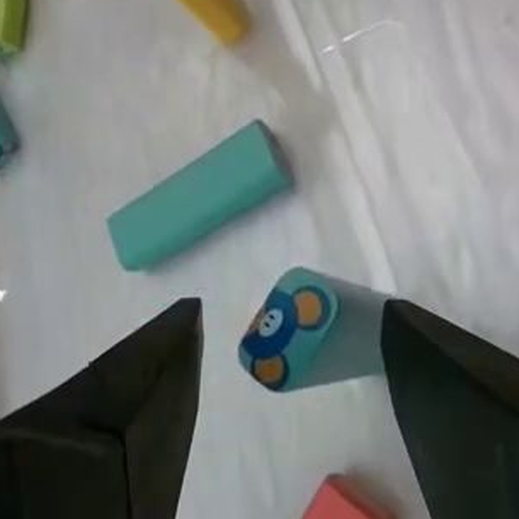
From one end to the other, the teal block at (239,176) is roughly 7.3 centimetres.
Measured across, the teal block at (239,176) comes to 2.5 centimetres.
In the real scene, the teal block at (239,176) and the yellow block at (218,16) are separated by 6.8 centimetres, point to point.
